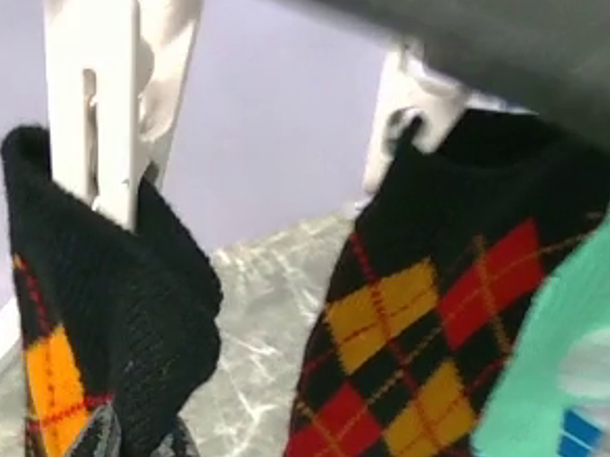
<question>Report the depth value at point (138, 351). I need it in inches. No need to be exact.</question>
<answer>5 inches</answer>
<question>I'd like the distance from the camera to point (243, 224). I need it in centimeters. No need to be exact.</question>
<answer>81 centimeters</answer>
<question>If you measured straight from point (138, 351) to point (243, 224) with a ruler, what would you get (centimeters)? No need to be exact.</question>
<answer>68 centimeters</answer>
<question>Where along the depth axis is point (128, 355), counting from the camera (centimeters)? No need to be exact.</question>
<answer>13 centimeters</answer>
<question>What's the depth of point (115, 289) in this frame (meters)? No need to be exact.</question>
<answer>0.13 meters</answer>
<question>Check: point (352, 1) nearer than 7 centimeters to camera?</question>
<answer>nope</answer>
